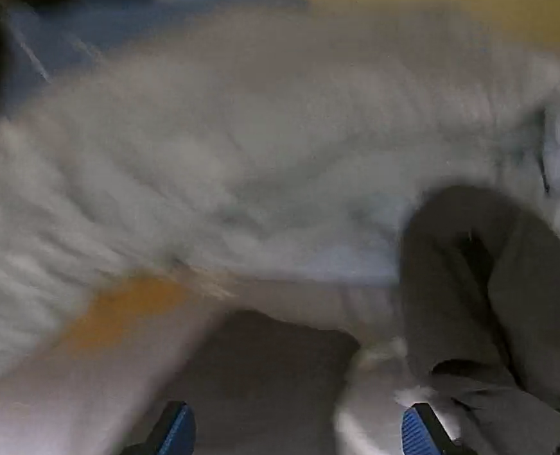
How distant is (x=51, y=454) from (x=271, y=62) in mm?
502

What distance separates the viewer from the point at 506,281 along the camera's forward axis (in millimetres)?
303

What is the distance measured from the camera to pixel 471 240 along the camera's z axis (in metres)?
0.336

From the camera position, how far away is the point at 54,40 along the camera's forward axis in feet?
2.318

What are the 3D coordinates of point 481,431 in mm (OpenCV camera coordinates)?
(135, 129, 210)

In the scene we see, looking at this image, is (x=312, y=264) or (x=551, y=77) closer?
(x=312, y=264)

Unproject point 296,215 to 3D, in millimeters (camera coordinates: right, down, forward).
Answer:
(19, -13, 454)

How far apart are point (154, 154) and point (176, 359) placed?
240 millimetres

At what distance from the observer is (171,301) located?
1.301ft

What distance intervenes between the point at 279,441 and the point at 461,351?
0.434 ft

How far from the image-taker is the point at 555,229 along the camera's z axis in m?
0.354

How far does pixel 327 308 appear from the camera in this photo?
368mm

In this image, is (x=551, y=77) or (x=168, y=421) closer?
(x=168, y=421)

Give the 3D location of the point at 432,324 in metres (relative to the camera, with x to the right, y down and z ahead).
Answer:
(0.108, 0.065, 0.257)

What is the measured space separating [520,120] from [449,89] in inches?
5.32

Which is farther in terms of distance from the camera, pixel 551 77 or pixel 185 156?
pixel 551 77

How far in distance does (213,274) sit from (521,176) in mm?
448

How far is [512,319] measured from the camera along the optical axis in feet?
0.921

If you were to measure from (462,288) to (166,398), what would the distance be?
260mm

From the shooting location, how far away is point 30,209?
41.6cm

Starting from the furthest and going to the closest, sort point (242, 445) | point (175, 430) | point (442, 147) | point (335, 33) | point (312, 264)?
1. point (335, 33)
2. point (442, 147)
3. point (312, 264)
4. point (242, 445)
5. point (175, 430)

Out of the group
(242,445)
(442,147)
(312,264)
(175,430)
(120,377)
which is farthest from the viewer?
(442,147)

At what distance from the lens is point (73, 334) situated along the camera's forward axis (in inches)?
14.45
